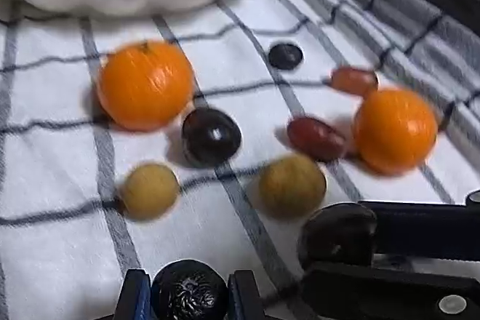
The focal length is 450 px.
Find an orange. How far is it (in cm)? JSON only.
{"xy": [147, 80], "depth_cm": 20.3}
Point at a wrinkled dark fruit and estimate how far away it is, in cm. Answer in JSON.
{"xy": [191, 300], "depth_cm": 12.0}
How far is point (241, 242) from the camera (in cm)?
18.0
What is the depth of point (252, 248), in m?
0.18
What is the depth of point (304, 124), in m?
0.22
